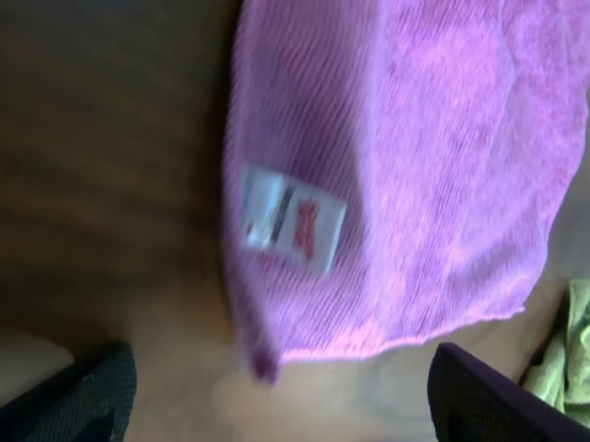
**Question:** Depth of the spot at (527, 57) from the viewer?
**Answer:** The depth is 21.1 centimeters.

**Question:** For this image, determine the depth of the spot at (263, 240).
**Answer:** 11.0 centimeters or so.

**Question:** Tell me the distance between the spot at (554, 232) and the spot at (527, 57).
**Answer:** Around 19.6 centimeters, point to point.

**Question:** Compute the depth of the spot at (562, 329) in camera coordinates.
**Answer:** That's 43.5 centimeters.

**Question:** Which one is closer to the lens, the spot at (397, 182) or the spot at (440, 381), in this image?
**Answer:** The spot at (440, 381) is nearer the lens.

**Question:** From the camera's point of view, is the spot at (554, 232) or the spot at (176, 393) farther away?
**Answer:** The spot at (554, 232) is further away.

